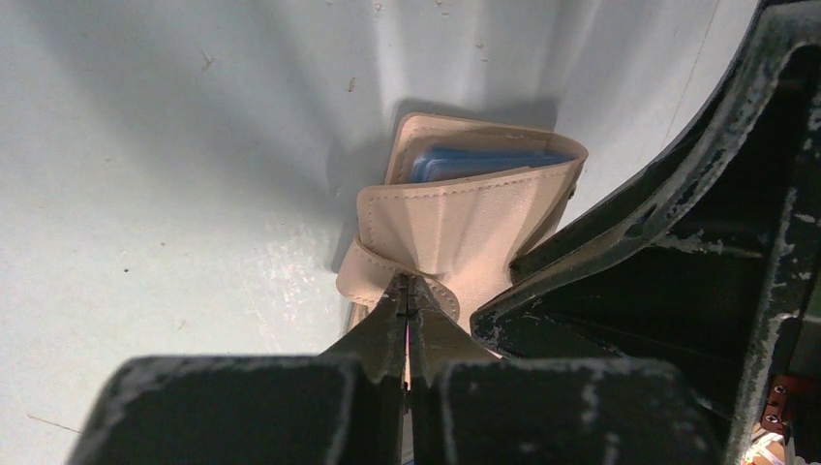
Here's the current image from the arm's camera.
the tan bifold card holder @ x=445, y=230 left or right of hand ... right
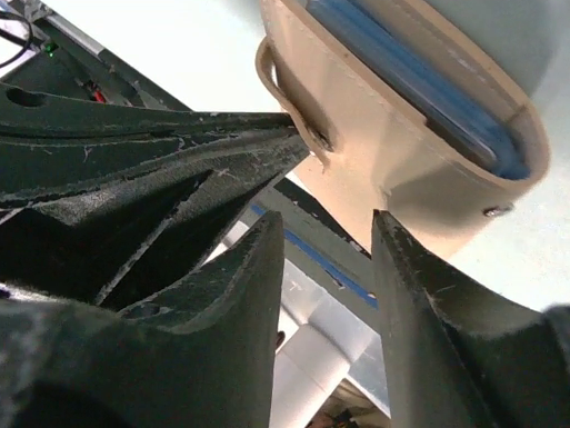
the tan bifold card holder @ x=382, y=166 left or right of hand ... right
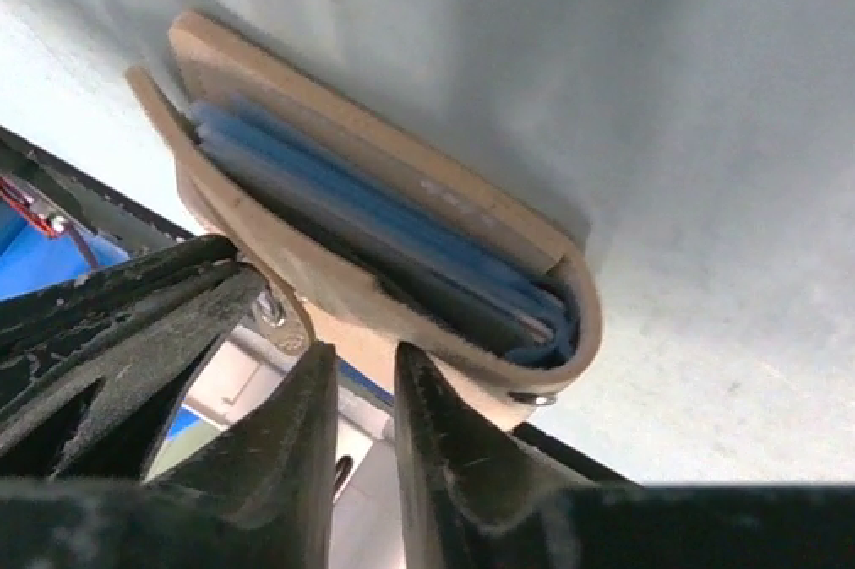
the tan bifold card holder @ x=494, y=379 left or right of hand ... right
